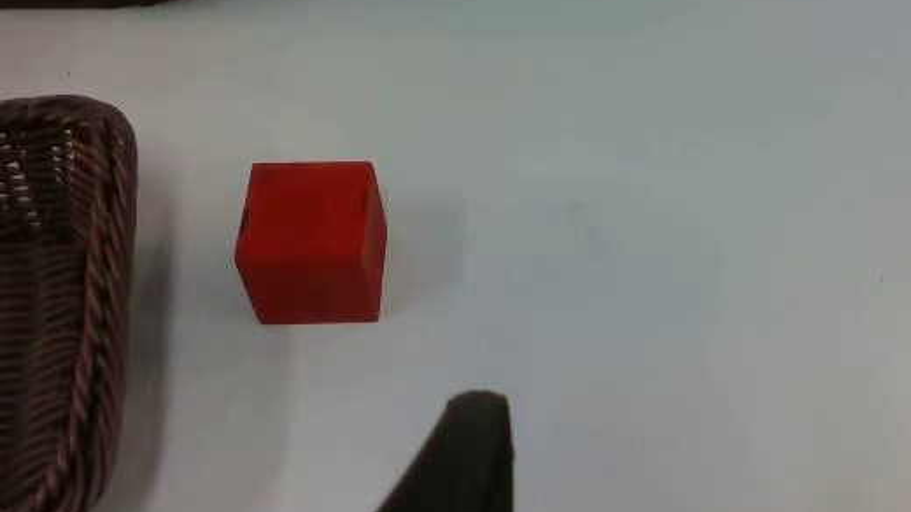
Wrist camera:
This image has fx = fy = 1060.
Determine whether the red cube at column 309, row 260 is wider than 1.2in.
Answer: yes
How far back from the lens is the red cube at column 309, row 260, in inches?
Answer: 15.8
